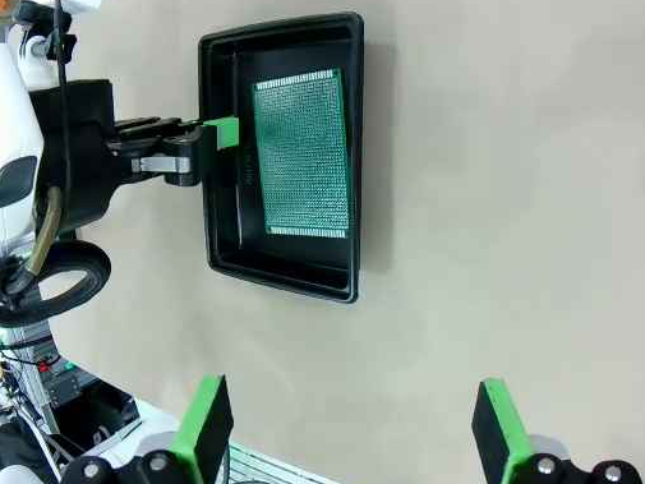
nearer to lens (point (x=147, y=24) / point (x=516, y=271))	Point (x=516, y=271).
point (x=464, y=178)-to-point (x=294, y=442) depth gap	6.0 in.
range to point (x=109, y=158)	9.6 in.
range to point (x=75, y=369)	66.6 in.
point (x=469, y=382) camera depth	12.0 in.
